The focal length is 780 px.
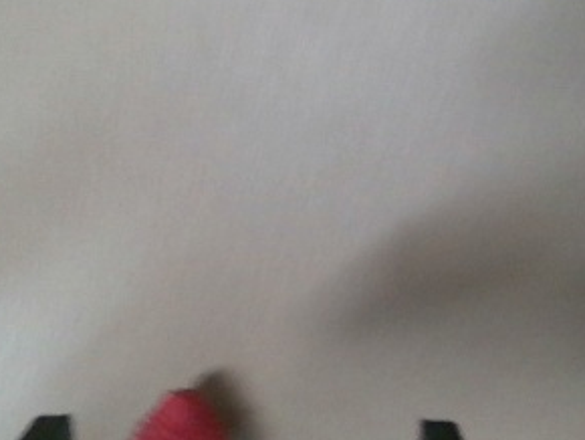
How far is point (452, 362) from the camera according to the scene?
0.22 m

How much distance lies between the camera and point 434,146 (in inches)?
7.93

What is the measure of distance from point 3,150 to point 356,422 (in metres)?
0.14

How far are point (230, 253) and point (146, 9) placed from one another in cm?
7.5

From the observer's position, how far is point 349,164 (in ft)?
0.69

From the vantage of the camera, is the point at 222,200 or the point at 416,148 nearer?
the point at 416,148

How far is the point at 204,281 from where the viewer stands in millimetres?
239

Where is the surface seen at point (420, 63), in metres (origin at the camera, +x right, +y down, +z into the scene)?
(0.033, -0.040, 0.196)

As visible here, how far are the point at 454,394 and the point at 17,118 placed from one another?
15.8 centimetres

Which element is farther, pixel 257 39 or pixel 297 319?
pixel 297 319

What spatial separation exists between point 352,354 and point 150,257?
6.9 centimetres

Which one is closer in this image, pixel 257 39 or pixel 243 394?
pixel 257 39

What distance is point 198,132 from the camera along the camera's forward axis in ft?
0.74

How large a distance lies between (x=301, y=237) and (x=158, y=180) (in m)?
0.05

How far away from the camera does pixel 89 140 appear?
0.24m

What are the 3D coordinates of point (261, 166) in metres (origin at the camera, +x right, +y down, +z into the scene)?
(-0.009, -0.015, 0.221)

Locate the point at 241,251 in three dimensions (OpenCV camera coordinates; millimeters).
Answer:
(-15, 9, 232)

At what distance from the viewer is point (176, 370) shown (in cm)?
25.3

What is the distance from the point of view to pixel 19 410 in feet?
0.94

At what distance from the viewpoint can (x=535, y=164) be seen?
193 mm
